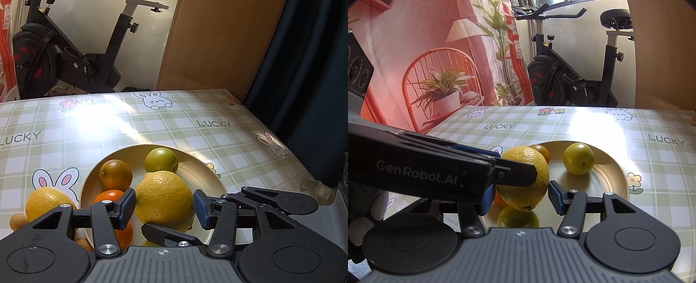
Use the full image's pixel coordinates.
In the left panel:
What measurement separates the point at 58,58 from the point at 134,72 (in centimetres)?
55.5

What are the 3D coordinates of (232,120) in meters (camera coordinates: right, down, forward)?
(0.146, -0.051, 0.457)

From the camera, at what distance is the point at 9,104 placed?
30.7 centimetres

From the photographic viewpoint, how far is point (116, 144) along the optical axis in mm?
306

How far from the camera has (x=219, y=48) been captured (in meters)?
0.529

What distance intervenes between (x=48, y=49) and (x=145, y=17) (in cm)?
62.8

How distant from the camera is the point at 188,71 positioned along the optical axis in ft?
1.941

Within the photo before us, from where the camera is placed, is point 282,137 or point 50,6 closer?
point 282,137

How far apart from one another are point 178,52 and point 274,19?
1.089 feet

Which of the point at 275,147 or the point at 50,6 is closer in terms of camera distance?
the point at 275,147

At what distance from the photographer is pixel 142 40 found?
114.6 centimetres

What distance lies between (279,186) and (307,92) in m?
0.295

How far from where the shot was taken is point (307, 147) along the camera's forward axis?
420 millimetres

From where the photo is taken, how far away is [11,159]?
21.9 cm

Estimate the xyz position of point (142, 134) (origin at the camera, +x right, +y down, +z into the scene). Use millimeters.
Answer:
(-56, -12, 338)

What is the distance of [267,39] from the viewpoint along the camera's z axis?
48.5cm

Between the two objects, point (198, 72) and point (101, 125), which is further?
point (198, 72)
